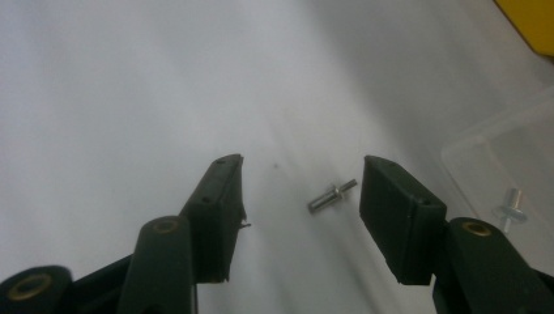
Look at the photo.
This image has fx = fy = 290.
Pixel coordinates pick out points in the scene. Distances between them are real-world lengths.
**Question:** What's the length of the vector from the spot at (494, 147) to the spot at (485, 130)?
**Answer:** 0.009 m

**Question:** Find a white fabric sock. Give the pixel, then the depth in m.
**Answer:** This image doesn't seem to have a white fabric sock in it.

**Question:** At which pixel can you see a small silver metal screw, and how far away, in m?
**Answer:** (332, 195), 0.121 m

